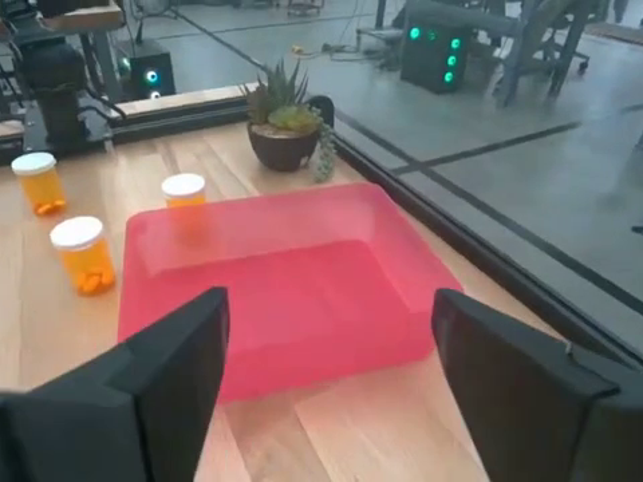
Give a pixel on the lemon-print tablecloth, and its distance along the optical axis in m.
not in view
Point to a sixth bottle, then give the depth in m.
not found
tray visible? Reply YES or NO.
YES
